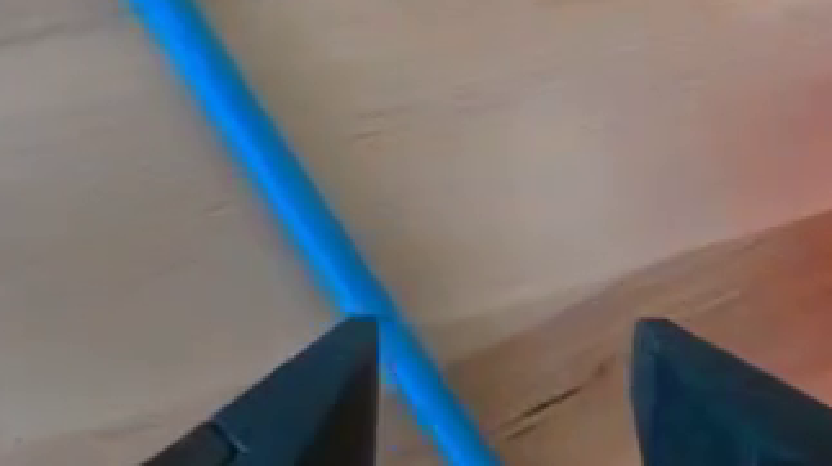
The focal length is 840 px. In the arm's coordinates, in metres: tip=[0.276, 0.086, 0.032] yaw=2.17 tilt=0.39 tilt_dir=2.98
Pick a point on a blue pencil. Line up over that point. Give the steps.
Blue pencil: pixel (312, 222)
Going straight down, the gripper lands at: (429, 302)
Offset right in the picture: about -0.022 m
Offset up in the picture: about 0.016 m
Picture right, in the arm's axes = (cos(yaw), sin(yaw)) = (cos(2.17), sin(2.17)) = (-0.564, 0.826)
Picture up, in the arm's axes = (-sin(yaw), cos(yaw)) = (-0.826, -0.564)
Move = offset right * picture right + offset up * picture up = -0.022 * (-0.564, 0.826) + 0.016 * (-0.826, -0.564) = (-0.001, -0.027) m
Goal = tip + move = (0.276, 0.086) + (-0.001, -0.027) = (0.275, 0.059) m
Distance to move = sqrt((-0.001)^2 + (-0.027)^2) = 0.027 m
Lined up to begin with (within 0.02 m)? 0.027 >= 0.02, so no
